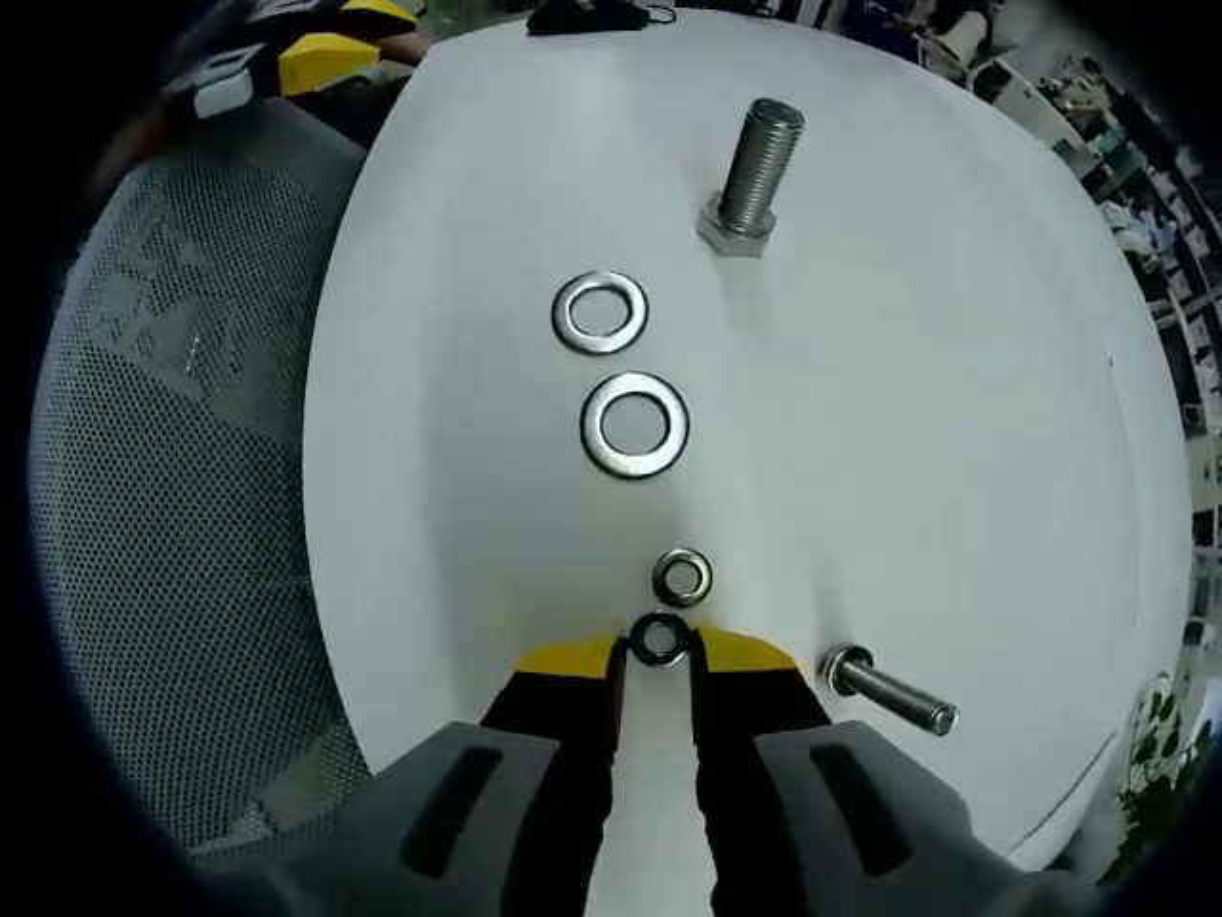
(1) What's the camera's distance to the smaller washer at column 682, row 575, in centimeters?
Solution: The estimated depth of the smaller washer at column 682, row 575 from the camera is 12.5 cm.
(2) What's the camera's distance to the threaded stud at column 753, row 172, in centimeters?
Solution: The estimated depth of the threaded stud at column 753, row 172 from the camera is 11.0 cm.
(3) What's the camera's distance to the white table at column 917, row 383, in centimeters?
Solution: The estimated depth of the white table at column 917, row 383 from the camera is 14.0 cm.
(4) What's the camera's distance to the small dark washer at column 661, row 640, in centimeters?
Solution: The estimated depth of the small dark washer at column 661, row 640 from the camera is 12.1 cm.
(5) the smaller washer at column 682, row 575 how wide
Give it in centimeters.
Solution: Measured across, the smaller washer at column 682, row 575 comes to 2.0 cm.
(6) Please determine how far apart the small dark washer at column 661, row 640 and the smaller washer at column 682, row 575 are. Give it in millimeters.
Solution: The estimated distance from the smaller washer at column 682, row 575 to the small dark washer at column 661, row 640 is 23 mm.
